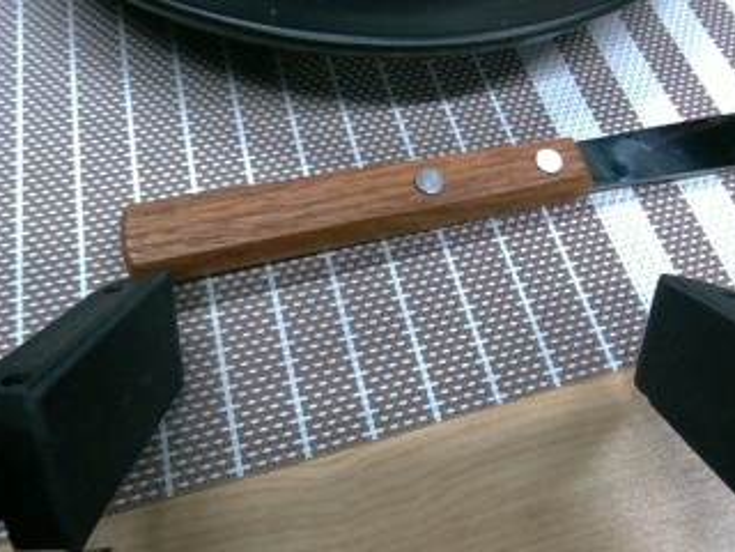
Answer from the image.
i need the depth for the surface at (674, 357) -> About 8.0 centimeters
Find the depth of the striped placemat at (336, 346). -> About 10.1 centimeters
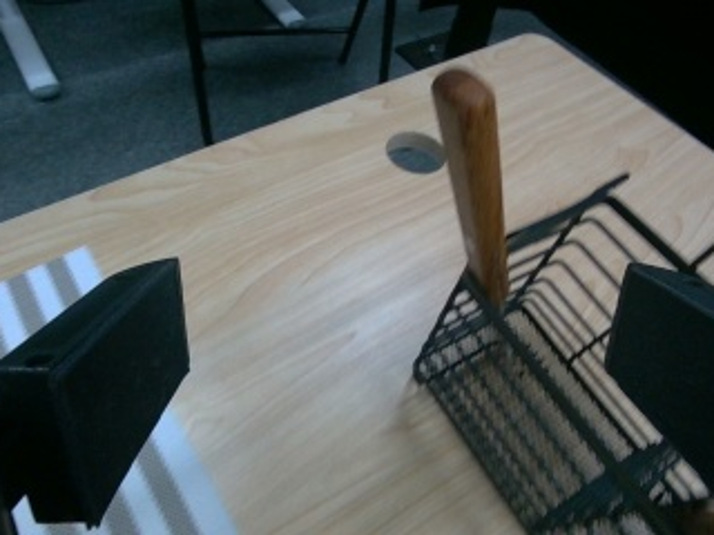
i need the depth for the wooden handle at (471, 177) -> About 12.7 centimeters
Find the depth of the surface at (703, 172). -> About 42.3 centimeters
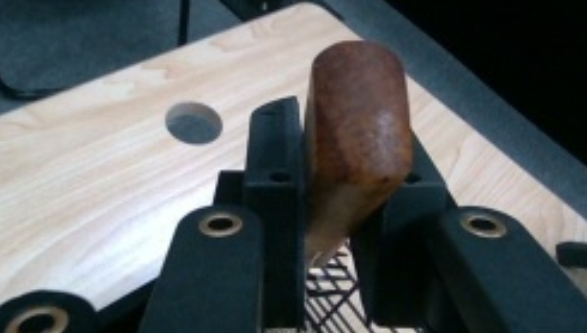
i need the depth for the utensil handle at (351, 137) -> About 7.2 centimeters
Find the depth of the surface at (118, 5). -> About 139.9 centimeters
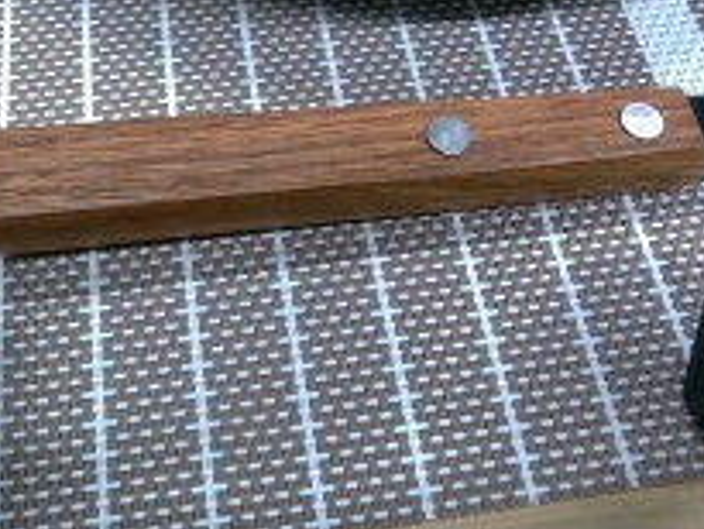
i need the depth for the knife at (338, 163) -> About 9.8 centimeters
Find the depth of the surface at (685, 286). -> About 10.9 centimeters
